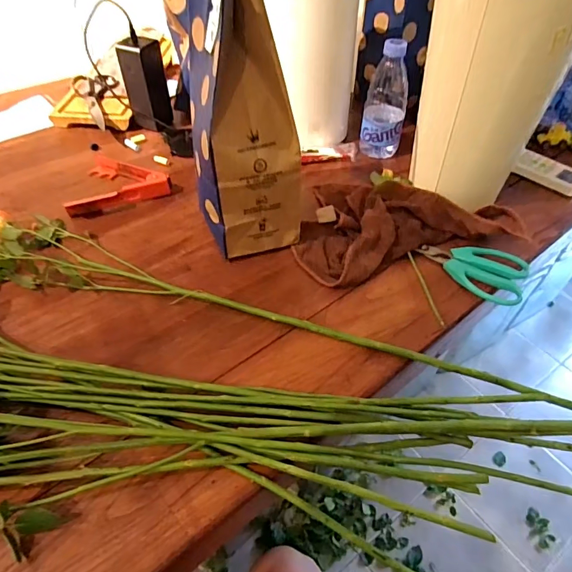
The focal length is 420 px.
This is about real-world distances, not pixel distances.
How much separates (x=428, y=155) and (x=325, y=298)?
25.7cm

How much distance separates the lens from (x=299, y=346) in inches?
17.13

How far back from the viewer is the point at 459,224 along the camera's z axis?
0.542m

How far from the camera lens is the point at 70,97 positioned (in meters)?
0.768

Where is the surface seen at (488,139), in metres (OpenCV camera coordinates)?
(0.251, -0.179, 0.527)

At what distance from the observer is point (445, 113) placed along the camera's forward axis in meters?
0.525

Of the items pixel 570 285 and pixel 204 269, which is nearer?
pixel 204 269

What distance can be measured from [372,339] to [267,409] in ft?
0.455

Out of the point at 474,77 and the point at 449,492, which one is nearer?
the point at 474,77

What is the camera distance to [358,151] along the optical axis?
707 millimetres

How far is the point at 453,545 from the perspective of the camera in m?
0.950

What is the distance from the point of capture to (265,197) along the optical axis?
48.4 cm

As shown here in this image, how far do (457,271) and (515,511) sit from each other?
844 mm

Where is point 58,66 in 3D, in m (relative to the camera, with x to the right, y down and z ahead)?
(-0.669, -0.638, 1.305)

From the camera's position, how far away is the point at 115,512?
32.4 cm

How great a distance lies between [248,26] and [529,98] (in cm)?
32.2

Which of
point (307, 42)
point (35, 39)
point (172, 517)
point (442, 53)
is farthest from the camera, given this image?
point (35, 39)

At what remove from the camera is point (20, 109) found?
0.765 metres

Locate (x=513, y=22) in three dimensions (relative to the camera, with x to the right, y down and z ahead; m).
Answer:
(0.224, -0.257, 0.428)

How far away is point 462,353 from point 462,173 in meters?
0.818

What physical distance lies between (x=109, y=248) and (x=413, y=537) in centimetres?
93.2

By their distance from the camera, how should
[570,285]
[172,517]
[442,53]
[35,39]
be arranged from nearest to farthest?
[172,517]
[442,53]
[35,39]
[570,285]

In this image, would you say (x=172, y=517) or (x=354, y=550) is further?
(x=354, y=550)
